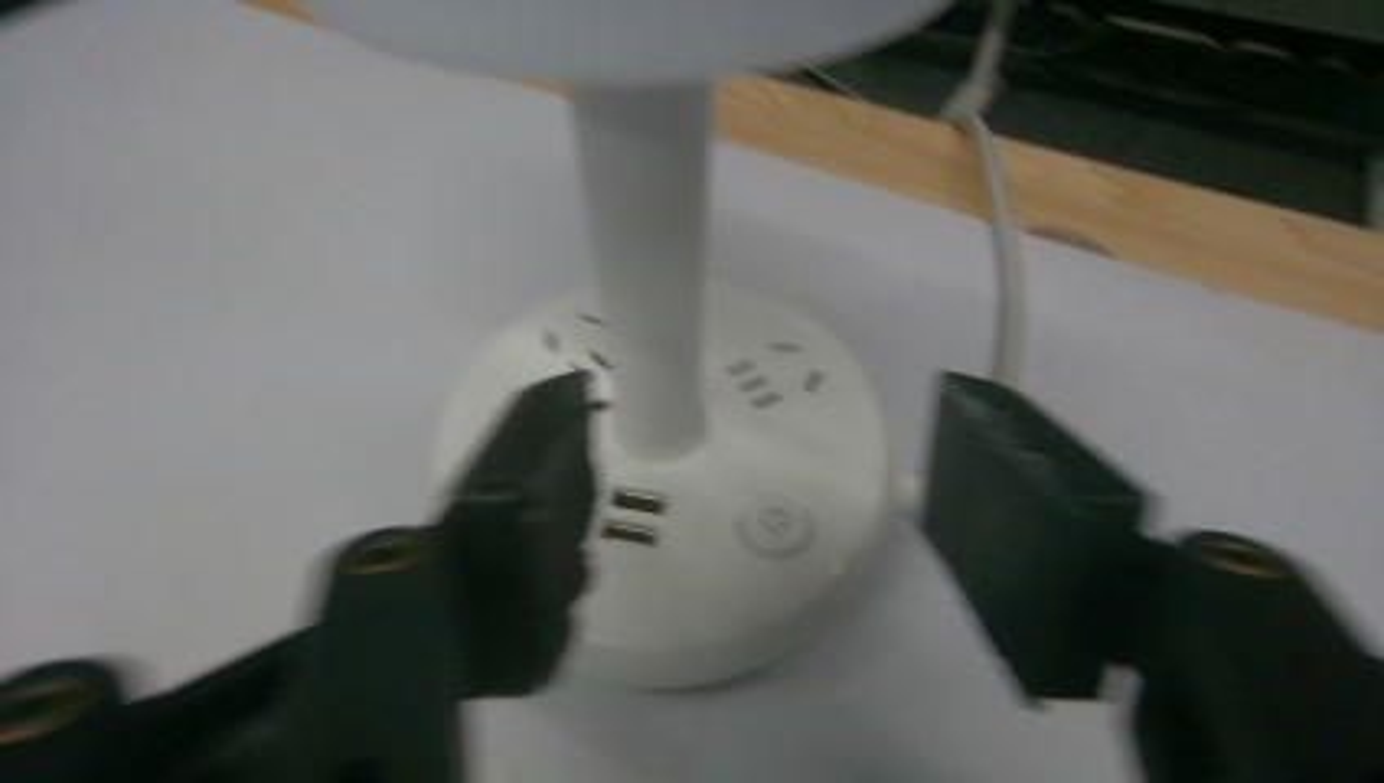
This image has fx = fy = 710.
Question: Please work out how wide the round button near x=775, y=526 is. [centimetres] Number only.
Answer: 1.6

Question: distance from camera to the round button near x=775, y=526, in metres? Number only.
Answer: 0.162

